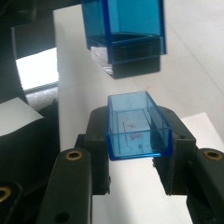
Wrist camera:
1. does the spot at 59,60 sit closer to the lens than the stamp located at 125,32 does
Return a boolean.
False
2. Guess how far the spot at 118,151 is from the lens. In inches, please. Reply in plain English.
Looking through the camera, the spot at 118,151 is about 3.1 in away.
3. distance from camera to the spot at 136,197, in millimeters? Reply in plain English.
The spot at 136,197 appears at a camera distance of 182 mm.
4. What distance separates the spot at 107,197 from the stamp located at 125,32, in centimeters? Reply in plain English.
The actual distance between the spot at 107,197 and the stamp located at 125,32 is close to 15.7 cm.
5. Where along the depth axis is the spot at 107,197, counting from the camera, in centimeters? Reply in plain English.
The camera is separated from the spot at 107,197 by 18.6 cm.
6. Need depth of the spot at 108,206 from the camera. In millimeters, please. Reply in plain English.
Relative to the camera, the spot at 108,206 sits at a depth of 181 mm.
